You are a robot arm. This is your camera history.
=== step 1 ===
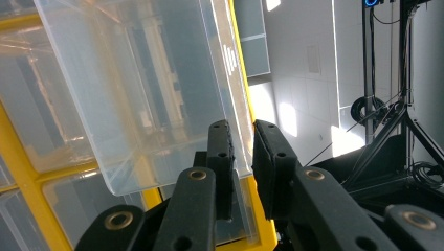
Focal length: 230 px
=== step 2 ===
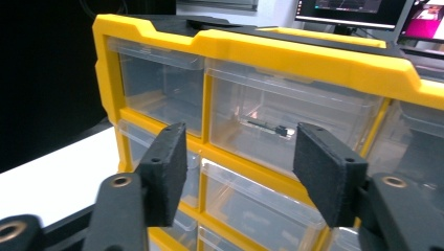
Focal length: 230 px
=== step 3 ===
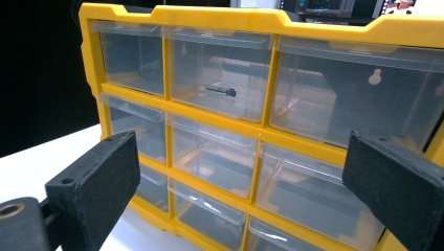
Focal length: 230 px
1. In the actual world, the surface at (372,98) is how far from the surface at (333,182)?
Best guess: 7.3 cm.
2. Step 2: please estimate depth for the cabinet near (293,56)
Around 13.6 cm.
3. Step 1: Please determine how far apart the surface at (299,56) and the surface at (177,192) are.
I'd say 282.0 cm.
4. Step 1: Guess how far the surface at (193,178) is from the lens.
Roughly 7.1 cm from the viewpoint.
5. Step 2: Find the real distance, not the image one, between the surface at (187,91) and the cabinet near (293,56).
About 10.6 cm apart.
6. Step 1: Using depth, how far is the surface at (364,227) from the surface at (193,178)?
Straight line: 4.6 cm.
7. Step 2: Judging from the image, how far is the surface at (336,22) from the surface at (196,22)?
I get 150.8 cm.
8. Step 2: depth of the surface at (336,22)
142.6 cm from the camera.
